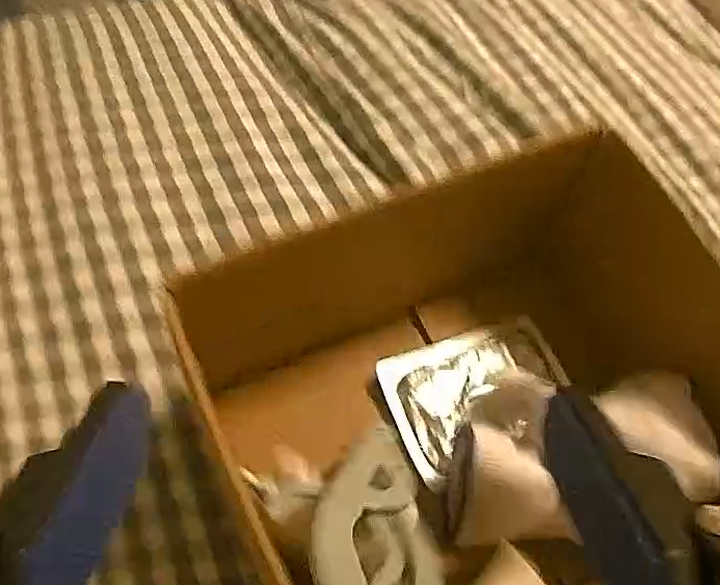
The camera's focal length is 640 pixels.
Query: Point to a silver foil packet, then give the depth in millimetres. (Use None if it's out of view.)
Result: column 446, row 382, 316 millimeters
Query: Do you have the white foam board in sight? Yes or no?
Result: no
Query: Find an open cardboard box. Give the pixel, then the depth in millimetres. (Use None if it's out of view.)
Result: column 586, row 242, 320 millimeters
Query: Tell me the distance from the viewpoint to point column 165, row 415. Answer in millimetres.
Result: around 298 millimeters
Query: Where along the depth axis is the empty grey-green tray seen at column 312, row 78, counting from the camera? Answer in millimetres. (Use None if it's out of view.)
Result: None
